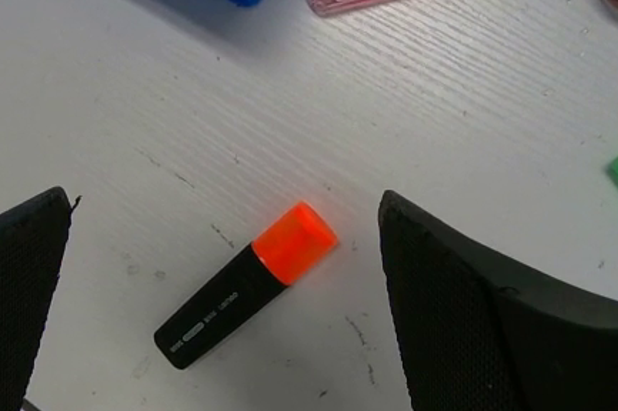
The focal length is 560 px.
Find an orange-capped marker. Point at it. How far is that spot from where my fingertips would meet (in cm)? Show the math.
Where the fingertips would meet: pixel (222, 202), depth ~ 14.9 cm
Orange-capped marker: pixel (297, 239), depth ~ 25.9 cm
Ahead = object depth - fingertip depth = 25.9 - 14.9 = 11.0 cm
Right of the fingertips ~ 3.0 cm
Down from the fingertips ~ 2.9 cm
Distance = sqrt(ahead**2 + right**2 + down**2) = sqrt(11.0**2 + 3.0**2 + 2.9**2) = 11.8 cm
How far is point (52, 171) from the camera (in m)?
0.302
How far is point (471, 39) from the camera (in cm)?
25.4
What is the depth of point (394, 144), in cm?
26.3
